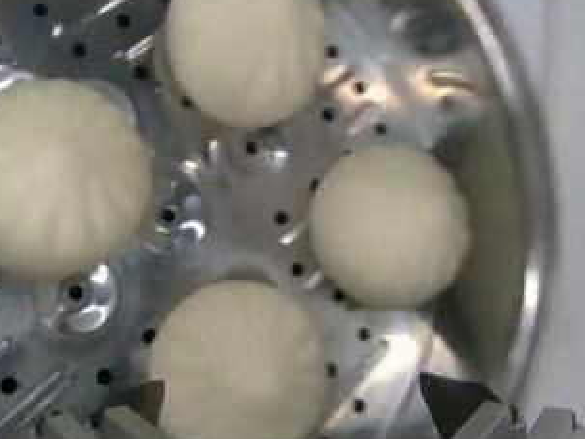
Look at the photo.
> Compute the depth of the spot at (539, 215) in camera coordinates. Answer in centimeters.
26.2
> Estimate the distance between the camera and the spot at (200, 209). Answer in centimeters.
28.3
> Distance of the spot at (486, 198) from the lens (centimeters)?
28.2
